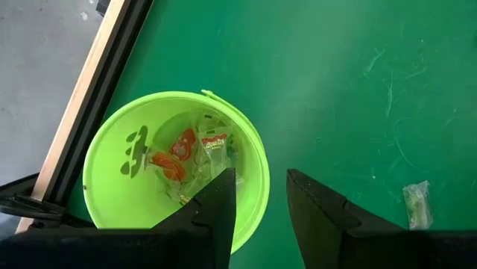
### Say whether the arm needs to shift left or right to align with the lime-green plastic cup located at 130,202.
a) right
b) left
b) left

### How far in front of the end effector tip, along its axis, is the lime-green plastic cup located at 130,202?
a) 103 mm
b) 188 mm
a) 103 mm

